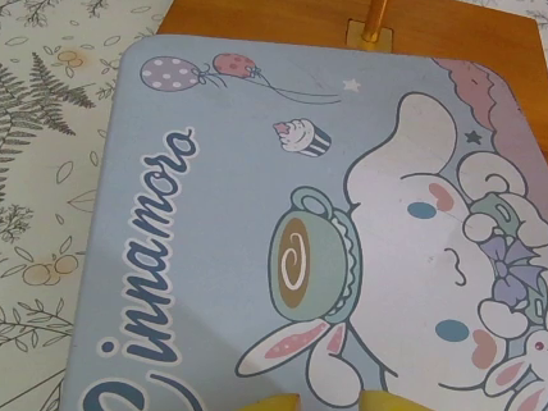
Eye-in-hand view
* **point [92, 117] depth:** 24.3 cm
* **camera-to-point [42, 123] distance:** 23.7 cm
* **point [314, 224] distance to camera:** 12.4 cm
* **point [540, 100] to point [237, 338] depth separation:** 15.3 cm
